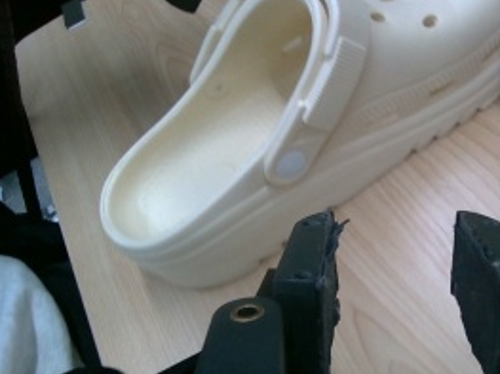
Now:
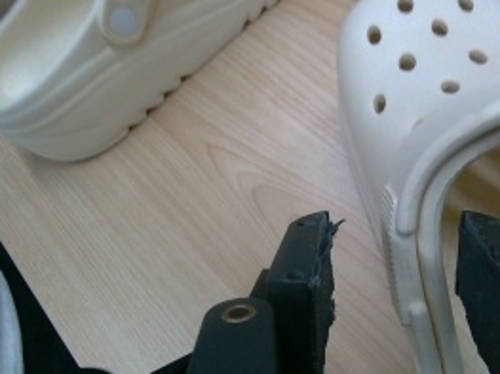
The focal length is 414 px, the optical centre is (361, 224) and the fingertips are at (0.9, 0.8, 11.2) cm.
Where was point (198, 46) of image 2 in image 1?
[355, 178]
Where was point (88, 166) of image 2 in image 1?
[207, 293]
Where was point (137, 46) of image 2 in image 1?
[295, 184]
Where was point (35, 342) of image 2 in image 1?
out of view
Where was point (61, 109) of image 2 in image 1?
[204, 247]
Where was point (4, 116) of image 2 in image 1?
[149, 252]
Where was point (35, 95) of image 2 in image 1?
[180, 237]
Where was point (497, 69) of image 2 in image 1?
out of view
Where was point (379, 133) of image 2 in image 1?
out of view
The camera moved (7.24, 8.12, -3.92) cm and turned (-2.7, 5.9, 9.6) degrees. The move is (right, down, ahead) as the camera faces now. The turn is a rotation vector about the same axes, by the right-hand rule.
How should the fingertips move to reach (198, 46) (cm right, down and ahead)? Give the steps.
In image 1: (355, 178)
Lens distortion: small
Without the rotation = (355, 178) rotated by (2.7, -5.9, -9.6) degrees = (303, 163)
Shift in y = 163 - 46 = 117 px
Pixels from centre = 163 - 224 = -61 px
Depth = (focal length * move down - pixels from centre * move ahead) / shift = (414 * 8.12 - (-61) * (-3.92)) / 117 = (3361.68 - 239.12) / 117 = 3122.56 / 117 = 26.7 cm
Right of the camera = (x - centre x) * depth / focal length = (198 - 361) * 26.7 / 414 = -10.5 cm
Down from the camera = (y - centre y) * depth / focal length = (46 - 224) * 26.7 / 414 = -11.5 cm
From the fingertips = (right, down, depth) - fingertips = (-10.5, -11.5, 26.7) - (0.9, 0.8, 11.2) = (-11.4, -12.3, 15.5) cm
Between the fingers? no
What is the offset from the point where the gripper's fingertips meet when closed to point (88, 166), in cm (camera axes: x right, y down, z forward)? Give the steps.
In image 1: (207, 293)
Lens distortion: small
Without the rotation = (207, 293) rotated by (2.7, -5.9, -9.6) degrees = (171, 305)
Shift in y = 305 - 166 = 139 px
Pixels from centre = 305 - 224 = 81 px
Depth = (focal length * move down - pixels from centre * move ahead) / shift = (414 * 8.12 - 81 * (-3.92)) / 139 = (3361.68 - (-317.52)) / 139 = 3679.2 / 139 = 26.5 cm
Right of the camera ~ -17.6 cm
Down from the camera ~ -3.8 cm
From the fingertips = (right, down, depth) - fingertips = (-17.6, -3.8, 26.5) - (0.9, 0.8, 11.2) = (-18.5, -4.6, 15.3) cm
Between the fingers? no
